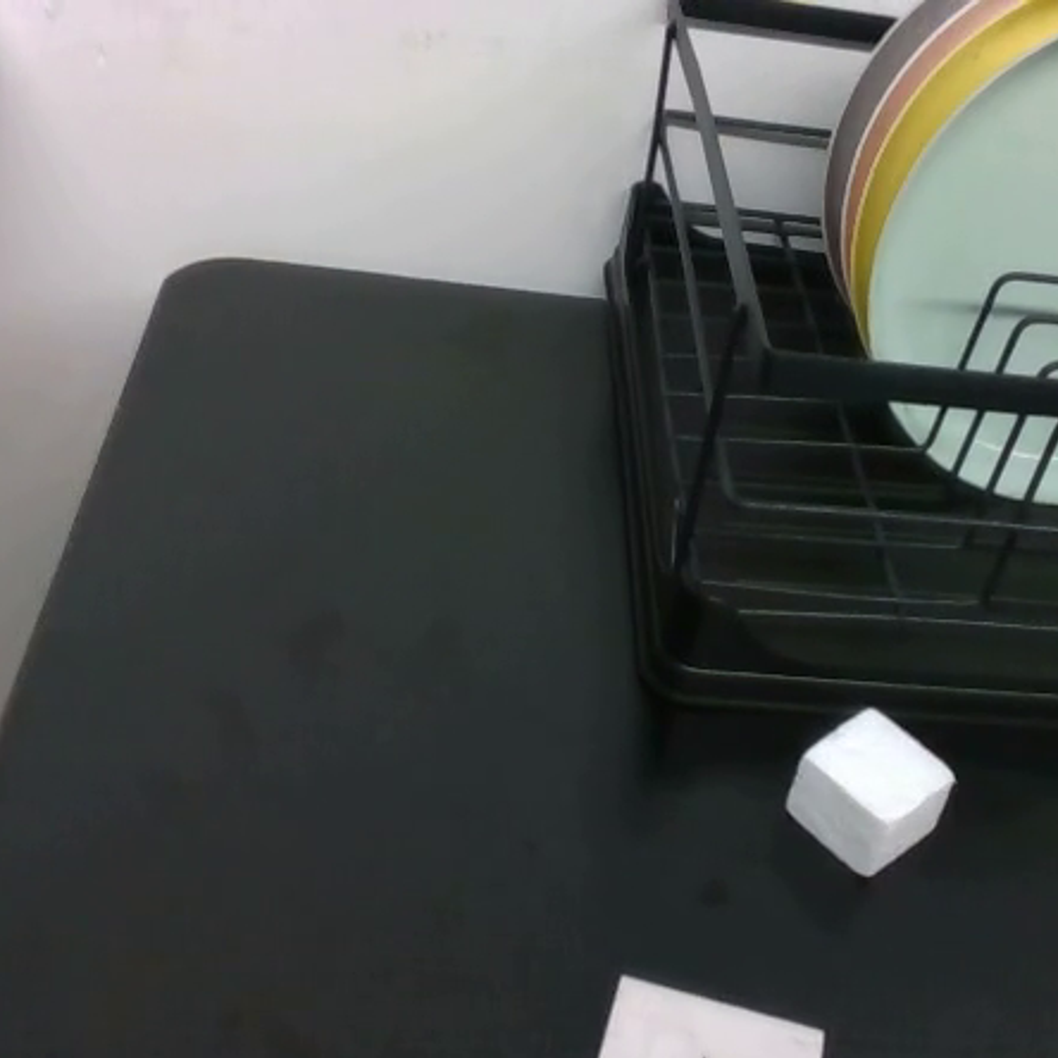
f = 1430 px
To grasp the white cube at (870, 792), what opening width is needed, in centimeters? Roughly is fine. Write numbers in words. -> four centimetres
